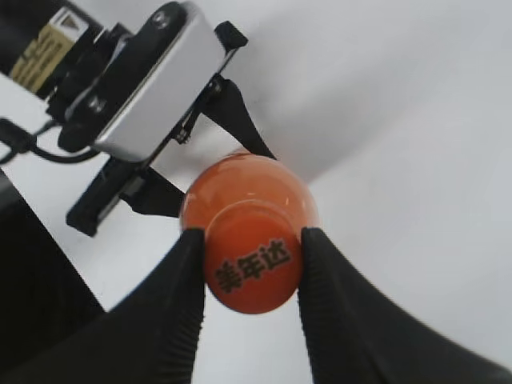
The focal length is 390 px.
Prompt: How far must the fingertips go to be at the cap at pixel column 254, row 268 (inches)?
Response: 0.4 in

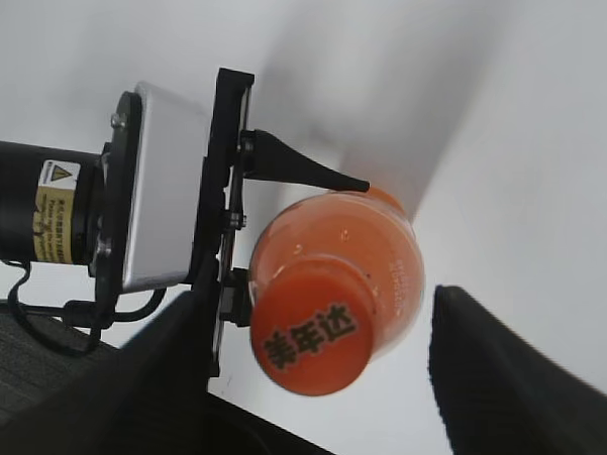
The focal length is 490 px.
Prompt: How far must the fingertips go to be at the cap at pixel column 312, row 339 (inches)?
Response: 0.4 in

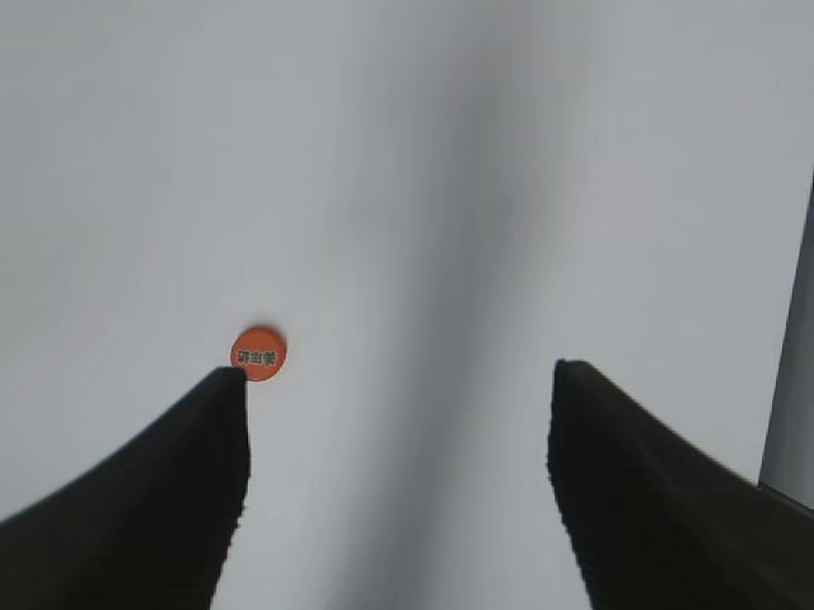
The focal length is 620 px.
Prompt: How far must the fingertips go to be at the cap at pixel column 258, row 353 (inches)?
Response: 9.9 in

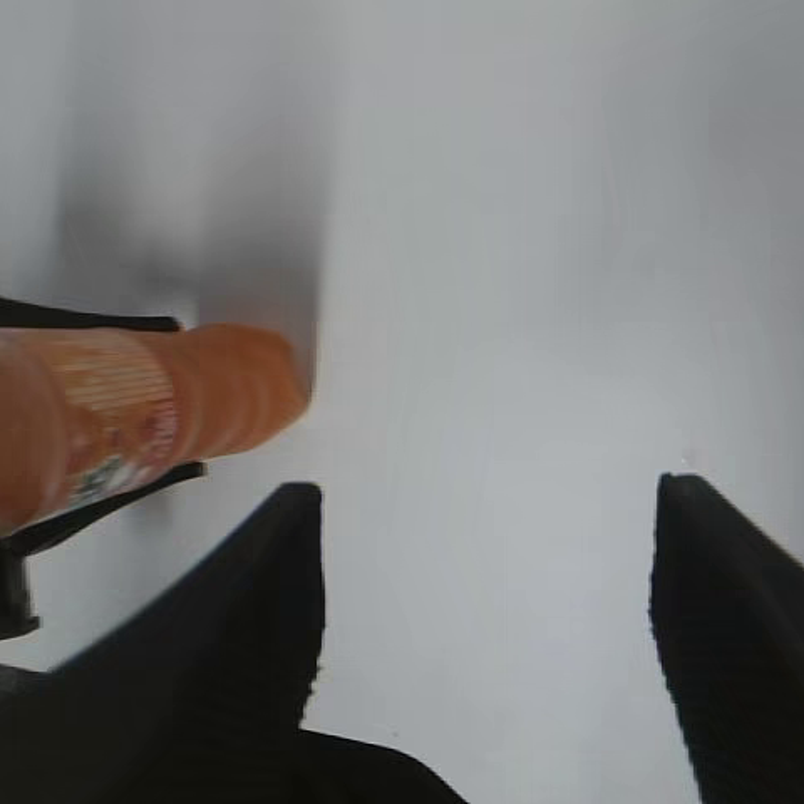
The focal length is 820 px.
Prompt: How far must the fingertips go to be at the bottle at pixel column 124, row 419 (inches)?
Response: 7.3 in

